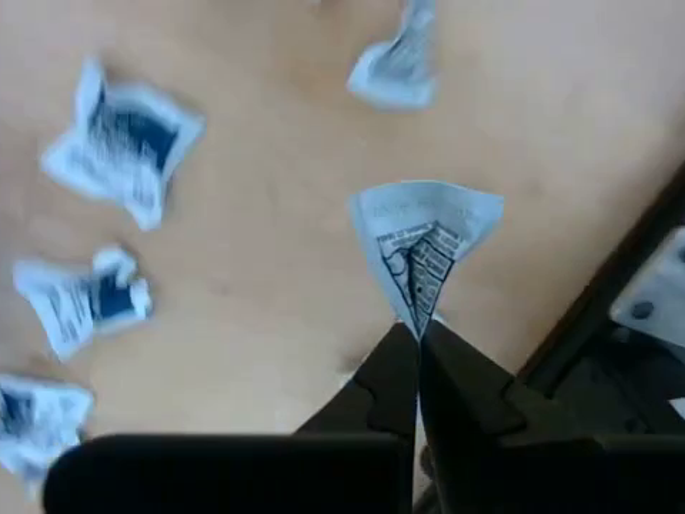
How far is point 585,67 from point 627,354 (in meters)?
0.122

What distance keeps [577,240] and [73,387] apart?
25.3 centimetres

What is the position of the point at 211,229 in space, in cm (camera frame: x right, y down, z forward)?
(-5.4, -1.1, 19.5)

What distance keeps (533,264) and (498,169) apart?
0.175 ft

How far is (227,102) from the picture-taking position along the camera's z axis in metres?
0.170

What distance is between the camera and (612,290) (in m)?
0.208

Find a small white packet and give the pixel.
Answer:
[420,239]

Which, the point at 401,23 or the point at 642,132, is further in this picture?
the point at 642,132

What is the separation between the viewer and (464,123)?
6.97 inches

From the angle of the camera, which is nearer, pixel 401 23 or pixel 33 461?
pixel 401 23

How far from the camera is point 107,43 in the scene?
0.516 feet

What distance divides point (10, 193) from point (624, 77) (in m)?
0.238

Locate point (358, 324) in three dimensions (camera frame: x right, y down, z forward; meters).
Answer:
(0.008, 0.033, 0.225)

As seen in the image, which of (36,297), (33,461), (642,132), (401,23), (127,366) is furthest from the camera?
(33,461)

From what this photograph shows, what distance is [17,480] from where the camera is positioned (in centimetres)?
26.7

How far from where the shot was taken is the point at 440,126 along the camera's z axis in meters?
0.177

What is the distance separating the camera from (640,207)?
7.82 inches

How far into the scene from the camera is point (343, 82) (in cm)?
16.7
